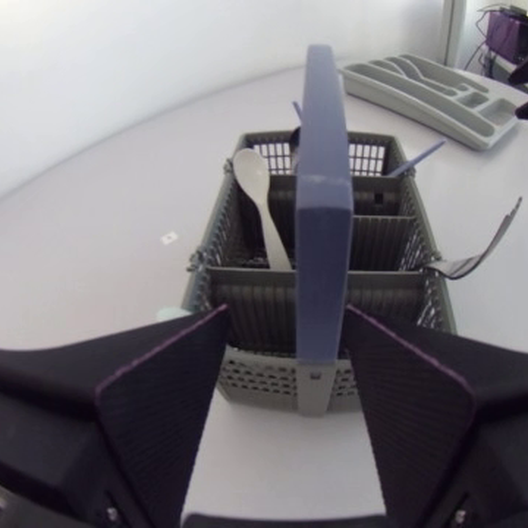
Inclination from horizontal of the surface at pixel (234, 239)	87°
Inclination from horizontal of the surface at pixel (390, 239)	77°
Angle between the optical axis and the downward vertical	40°
